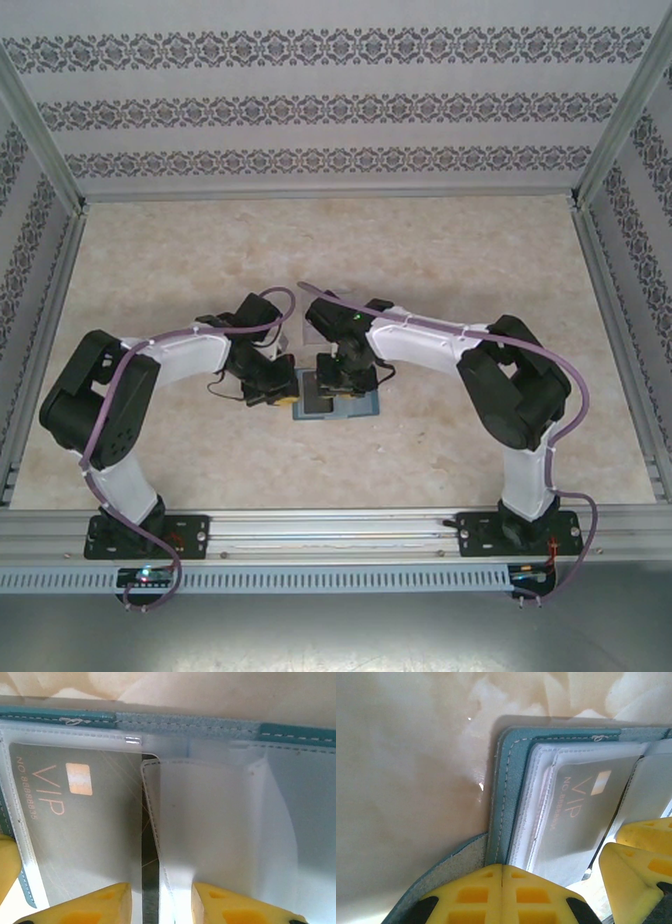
the 3d offset from hand to the card holder at x=312, y=737 in hand frame
Answer:
right: 4.2 cm, then up: 5.8 cm, then forward: 0.1 cm
Tell me whether the credit card at x=78, y=836 is above or below the gripper axis in the wrist view, and how far.
Answer:
up: 1.7 cm
Is the target, the credit card at x=78, y=836, left or right of where the fingers are?
Answer:
left
